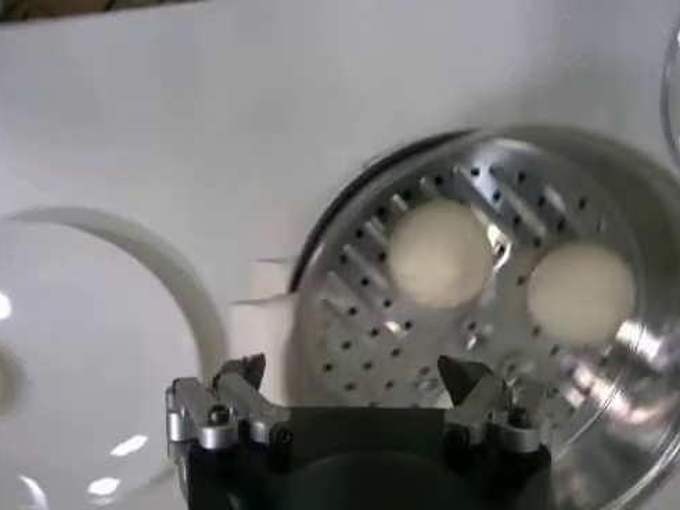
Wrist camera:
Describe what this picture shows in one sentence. A robot gripper is poised over a white surface with a shiny metal steamer holding round white bun-like items on the right and a glossy white round object on the left.
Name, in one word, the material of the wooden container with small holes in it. Metal
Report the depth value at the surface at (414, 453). The surface at (414, 453) sits about 5.6 in away.
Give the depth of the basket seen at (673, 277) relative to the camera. 13.2 in, roughly.
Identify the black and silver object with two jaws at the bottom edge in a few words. A robot gripper
